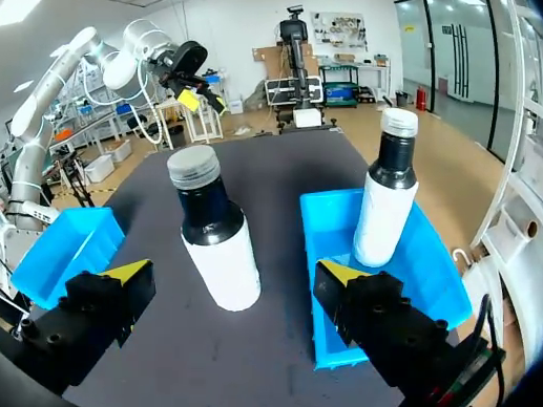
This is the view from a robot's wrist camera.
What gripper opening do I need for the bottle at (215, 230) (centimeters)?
6.0
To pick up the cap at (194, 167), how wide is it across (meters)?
0.039
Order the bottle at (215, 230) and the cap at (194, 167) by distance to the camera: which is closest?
cap
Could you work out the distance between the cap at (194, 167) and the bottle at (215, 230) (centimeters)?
5.8
